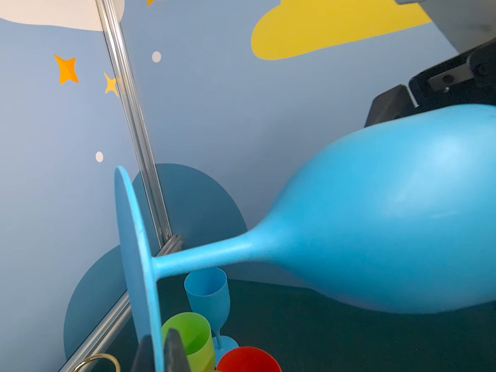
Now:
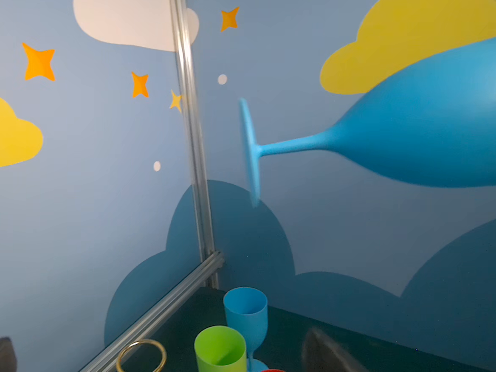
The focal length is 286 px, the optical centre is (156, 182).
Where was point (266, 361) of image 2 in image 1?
[235, 335]
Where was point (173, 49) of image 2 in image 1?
[100, 28]
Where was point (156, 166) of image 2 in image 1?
[98, 157]
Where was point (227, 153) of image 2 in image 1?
[171, 134]
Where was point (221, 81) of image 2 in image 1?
[155, 58]
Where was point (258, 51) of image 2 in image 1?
[189, 23]
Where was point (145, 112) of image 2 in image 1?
[77, 100]
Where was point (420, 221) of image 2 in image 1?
hidden
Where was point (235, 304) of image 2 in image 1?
[196, 287]
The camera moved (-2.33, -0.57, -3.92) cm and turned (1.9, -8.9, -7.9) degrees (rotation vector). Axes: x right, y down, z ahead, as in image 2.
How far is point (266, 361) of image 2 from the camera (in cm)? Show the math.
In image 1: (235, 335)
Lens distortion: small, but non-square pixels can throw off triangulation
Estimated depth ≈ 62.2 cm
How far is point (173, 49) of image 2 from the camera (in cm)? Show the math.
In image 1: (100, 28)
Lens distortion: small, but non-square pixels can throw off triangulation
Estimated depth ≈ 78.3 cm
